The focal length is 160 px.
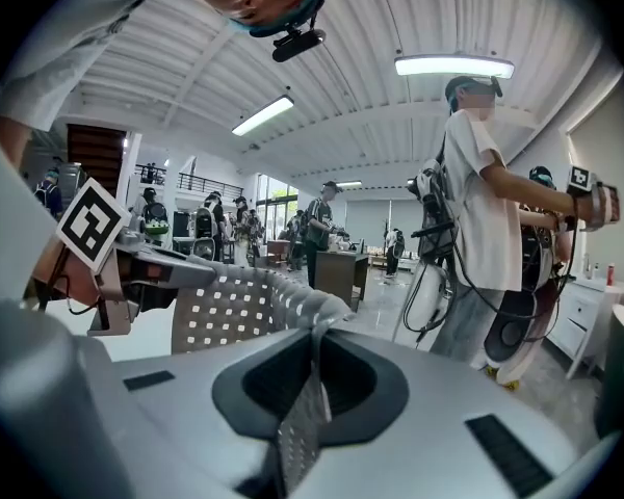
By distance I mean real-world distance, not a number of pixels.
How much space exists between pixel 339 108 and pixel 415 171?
8.780 feet

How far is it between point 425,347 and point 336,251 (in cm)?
131.5

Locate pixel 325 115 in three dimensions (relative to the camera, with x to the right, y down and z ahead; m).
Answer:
(0.204, -2.147, 2.056)

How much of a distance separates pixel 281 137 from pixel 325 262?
104.17 inches

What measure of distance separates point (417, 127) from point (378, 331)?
10.328 ft

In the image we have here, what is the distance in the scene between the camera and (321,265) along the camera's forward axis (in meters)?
1.766

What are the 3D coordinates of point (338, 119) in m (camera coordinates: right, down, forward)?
(0.420, -2.089, 2.055)

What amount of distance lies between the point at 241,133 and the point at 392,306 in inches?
140.26

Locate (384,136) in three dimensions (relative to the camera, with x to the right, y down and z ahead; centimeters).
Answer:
(135.2, -212.3, 240.4)

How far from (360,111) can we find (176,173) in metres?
3.301

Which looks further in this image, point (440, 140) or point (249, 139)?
point (249, 139)

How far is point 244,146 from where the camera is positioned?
117.59 inches

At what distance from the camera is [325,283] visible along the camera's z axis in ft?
5.750

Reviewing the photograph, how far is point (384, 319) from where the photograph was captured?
1.675 m

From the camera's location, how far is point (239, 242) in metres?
2.665

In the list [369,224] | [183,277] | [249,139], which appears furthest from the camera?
[369,224]

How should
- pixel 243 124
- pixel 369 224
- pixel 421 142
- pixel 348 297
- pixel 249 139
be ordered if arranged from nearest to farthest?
pixel 348 297 → pixel 243 124 → pixel 421 142 → pixel 249 139 → pixel 369 224

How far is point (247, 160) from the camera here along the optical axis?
346.8cm

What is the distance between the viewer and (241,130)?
199.6 cm

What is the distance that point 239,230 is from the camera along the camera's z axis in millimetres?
2645

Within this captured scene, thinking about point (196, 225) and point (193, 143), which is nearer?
point (196, 225)

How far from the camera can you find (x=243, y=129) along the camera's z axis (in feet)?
6.474

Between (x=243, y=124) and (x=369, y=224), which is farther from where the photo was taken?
(x=369, y=224)
